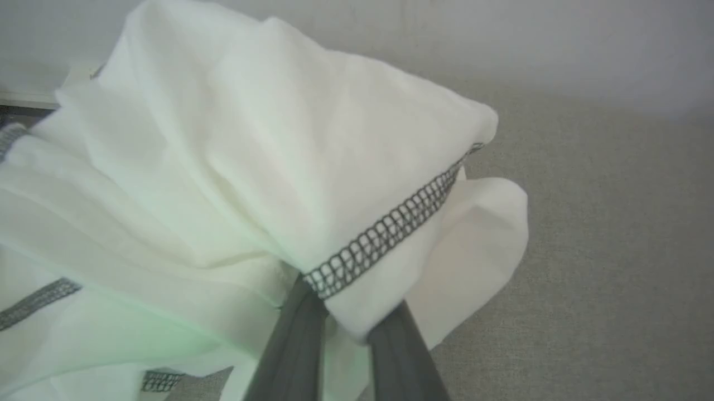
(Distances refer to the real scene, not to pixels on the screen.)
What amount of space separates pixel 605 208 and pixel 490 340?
164 millimetres

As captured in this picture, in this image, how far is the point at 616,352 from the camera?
0.19 metres

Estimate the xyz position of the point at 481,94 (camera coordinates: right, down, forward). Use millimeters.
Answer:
(117, -110, 253)

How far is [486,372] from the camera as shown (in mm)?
173

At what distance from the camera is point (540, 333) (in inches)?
7.26

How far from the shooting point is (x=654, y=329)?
19.9 cm

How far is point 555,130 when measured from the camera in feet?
0.83

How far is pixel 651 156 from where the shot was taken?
0.27 m

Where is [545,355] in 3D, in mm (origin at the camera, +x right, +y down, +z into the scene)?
(128, 98, 180)

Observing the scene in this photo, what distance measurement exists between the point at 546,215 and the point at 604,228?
58 mm

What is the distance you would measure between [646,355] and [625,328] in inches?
1.04

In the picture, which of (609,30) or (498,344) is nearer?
(498,344)

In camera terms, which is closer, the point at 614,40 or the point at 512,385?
the point at 512,385

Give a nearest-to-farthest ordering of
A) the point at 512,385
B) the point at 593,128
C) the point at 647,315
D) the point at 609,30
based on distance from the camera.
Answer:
the point at 512,385 < the point at 647,315 < the point at 593,128 < the point at 609,30

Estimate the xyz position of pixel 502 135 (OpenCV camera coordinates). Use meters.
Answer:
(0.129, -0.068, 0.240)

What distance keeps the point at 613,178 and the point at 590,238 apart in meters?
0.08

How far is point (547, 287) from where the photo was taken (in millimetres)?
196

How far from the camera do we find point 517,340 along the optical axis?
0.18 meters

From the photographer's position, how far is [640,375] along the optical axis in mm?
186

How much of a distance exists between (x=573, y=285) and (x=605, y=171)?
4.91 inches

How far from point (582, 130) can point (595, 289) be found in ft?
0.51

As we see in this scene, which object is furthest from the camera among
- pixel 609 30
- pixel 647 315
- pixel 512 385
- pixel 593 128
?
pixel 609 30

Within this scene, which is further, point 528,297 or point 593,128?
point 593,128
